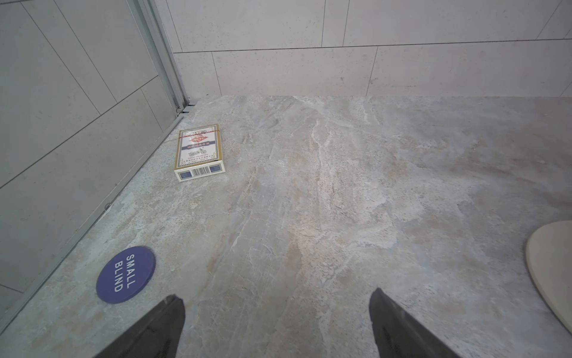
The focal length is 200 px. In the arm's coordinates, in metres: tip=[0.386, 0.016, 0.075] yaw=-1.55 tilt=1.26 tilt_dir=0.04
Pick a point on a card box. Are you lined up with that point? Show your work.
Card box: at (200, 151)
Spot straight below the gripper: (283, 334)
Gap right in the image ~ -0.105 m
Gap up in the image ~ 0.184 m
Image right, in the arm's axes = (cos(yaw), sin(yaw)) = (cos(-1.55), sin(-1.55)) = (0.021, -1.000)
Image up, in the arm's axes = (-sin(yaw), cos(yaw)) = (1.000, 0.021)
Move = gap right * image right + gap up * image up = -0.105 * (0.021, -1.000) + 0.184 * (1.000, 0.021) = (0.182, 0.109) m
Target = tip + move = (0.386, 0.016) + (0.182, 0.109) = (0.568, 0.125) m
Length of the move = sqrt(0.182**2 + 0.109**2) = 0.212 m
Lined up (within 0.02 m)? 0.212 >= 0.02, so no
